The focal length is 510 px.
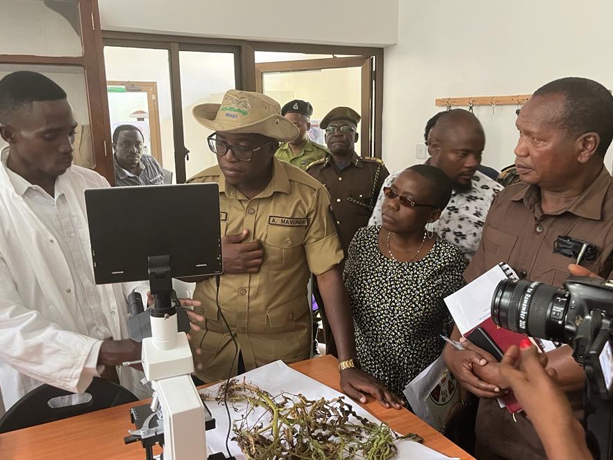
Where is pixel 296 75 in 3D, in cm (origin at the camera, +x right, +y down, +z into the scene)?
(-8, -114, 378)

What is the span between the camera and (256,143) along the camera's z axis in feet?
5.40

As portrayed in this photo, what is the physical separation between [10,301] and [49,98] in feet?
2.07

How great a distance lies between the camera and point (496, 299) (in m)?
1.05

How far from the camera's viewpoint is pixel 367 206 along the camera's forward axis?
3.06m

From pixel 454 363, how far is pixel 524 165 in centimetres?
59

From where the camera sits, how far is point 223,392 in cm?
137

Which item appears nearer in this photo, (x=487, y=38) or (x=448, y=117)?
(x=448, y=117)

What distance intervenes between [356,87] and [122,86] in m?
1.79

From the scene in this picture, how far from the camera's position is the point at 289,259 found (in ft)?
5.55

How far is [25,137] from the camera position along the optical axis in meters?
1.53

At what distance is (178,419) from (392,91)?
142 inches

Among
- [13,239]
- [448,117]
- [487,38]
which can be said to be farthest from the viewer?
[487,38]

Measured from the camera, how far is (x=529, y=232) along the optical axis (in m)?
1.42

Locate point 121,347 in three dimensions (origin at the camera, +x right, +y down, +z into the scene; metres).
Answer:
(-0.46, 0.29, 1.28)

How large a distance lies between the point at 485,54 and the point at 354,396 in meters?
2.53

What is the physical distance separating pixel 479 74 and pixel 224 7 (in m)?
1.64

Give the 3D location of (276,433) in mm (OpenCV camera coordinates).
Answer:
(-65, 448, 1124)

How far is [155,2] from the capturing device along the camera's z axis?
9.69 ft

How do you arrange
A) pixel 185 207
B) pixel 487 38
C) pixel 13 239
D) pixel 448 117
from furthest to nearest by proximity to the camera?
pixel 487 38
pixel 448 117
pixel 13 239
pixel 185 207

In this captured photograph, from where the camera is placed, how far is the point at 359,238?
1876 millimetres

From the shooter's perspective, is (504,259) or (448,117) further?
(448,117)

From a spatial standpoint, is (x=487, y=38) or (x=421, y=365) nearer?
(x=421, y=365)
